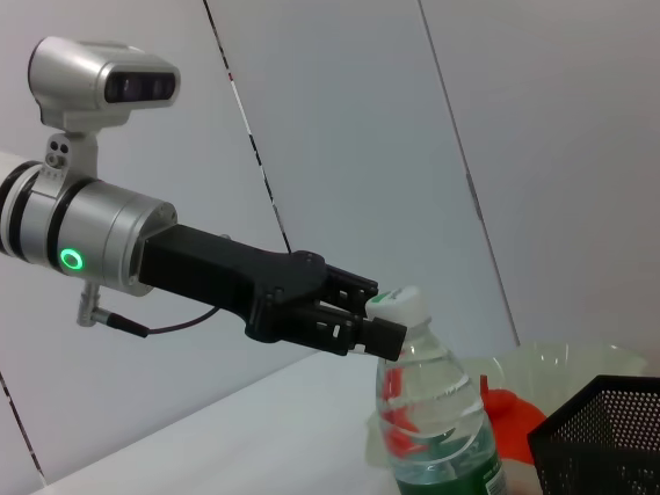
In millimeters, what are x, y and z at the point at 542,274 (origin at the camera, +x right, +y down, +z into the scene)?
(190, 24, 624)

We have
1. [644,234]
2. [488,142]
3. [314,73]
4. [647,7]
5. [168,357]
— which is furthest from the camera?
[168,357]

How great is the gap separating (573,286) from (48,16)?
685 mm

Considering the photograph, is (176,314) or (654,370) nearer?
(654,370)

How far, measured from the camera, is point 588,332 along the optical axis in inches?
23.77

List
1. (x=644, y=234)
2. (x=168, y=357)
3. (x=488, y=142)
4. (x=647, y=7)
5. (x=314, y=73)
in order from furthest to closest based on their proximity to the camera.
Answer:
(x=168, y=357) → (x=314, y=73) → (x=488, y=142) → (x=644, y=234) → (x=647, y=7)

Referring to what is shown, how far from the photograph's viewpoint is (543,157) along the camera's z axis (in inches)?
22.86

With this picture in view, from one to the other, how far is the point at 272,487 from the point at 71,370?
35.8cm

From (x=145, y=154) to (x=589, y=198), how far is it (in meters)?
0.580

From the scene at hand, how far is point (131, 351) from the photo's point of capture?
2.970 feet

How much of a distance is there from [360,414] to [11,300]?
434 mm

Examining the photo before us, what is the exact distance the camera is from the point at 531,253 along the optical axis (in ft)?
2.057

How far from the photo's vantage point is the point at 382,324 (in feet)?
1.227

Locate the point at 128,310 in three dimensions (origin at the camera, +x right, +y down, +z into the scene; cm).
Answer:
(-25.7, 8.0, 90.4)

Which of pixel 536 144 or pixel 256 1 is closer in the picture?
pixel 536 144

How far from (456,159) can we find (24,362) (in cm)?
55.9

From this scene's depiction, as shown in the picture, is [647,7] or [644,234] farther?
[644,234]

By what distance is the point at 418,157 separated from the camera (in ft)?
2.337

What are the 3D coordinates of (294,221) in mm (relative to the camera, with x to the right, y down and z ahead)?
(-50, -35, 973)

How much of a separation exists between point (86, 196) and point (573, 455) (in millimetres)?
285

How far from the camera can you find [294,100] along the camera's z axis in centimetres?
86.8

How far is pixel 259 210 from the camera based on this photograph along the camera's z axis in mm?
995

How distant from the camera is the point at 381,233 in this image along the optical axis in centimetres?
81.2
